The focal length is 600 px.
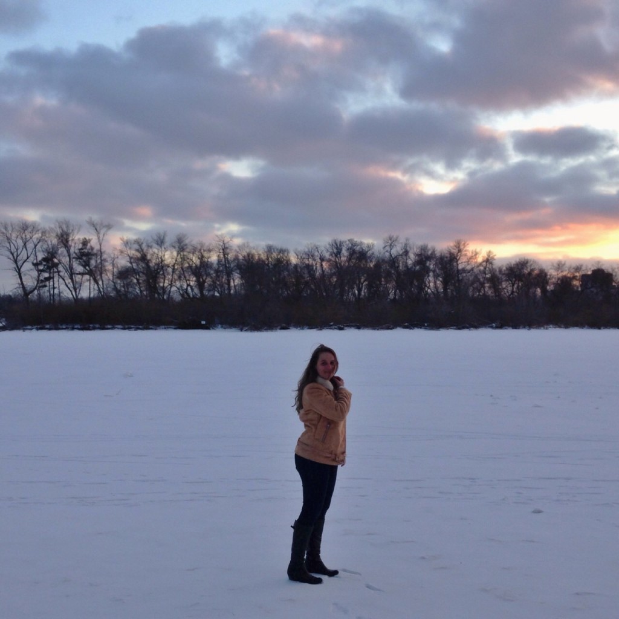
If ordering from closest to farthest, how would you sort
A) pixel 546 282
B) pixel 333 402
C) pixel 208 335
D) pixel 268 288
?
pixel 333 402 → pixel 208 335 → pixel 268 288 → pixel 546 282

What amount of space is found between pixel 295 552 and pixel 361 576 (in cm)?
49

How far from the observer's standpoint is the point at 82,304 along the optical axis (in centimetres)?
5684

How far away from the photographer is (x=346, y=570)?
4.01m

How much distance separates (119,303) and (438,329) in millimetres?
29865

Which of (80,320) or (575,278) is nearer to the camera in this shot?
(80,320)

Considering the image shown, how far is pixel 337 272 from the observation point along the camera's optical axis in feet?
252

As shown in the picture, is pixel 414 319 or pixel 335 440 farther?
pixel 414 319

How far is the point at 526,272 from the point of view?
255 ft

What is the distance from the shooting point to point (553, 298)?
2876 inches

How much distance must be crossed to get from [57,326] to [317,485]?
55196 millimetres

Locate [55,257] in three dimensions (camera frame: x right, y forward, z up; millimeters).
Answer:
(-29212, 68750, 5940)

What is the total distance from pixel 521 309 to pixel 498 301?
714cm

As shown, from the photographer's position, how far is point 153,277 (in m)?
72.9

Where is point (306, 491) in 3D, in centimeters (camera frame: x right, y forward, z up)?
(-2, 375, -114)

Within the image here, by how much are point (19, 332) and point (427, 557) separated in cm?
4967

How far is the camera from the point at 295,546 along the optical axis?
379 centimetres

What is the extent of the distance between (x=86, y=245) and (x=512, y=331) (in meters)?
49.6

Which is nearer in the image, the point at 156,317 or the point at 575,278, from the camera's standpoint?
the point at 156,317

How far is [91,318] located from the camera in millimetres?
55531

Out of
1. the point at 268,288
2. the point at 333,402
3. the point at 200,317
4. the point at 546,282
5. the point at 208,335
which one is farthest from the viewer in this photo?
the point at 546,282

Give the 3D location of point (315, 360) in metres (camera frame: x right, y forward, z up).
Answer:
(0.04, 3.71, -0.32)

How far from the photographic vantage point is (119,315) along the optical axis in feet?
182
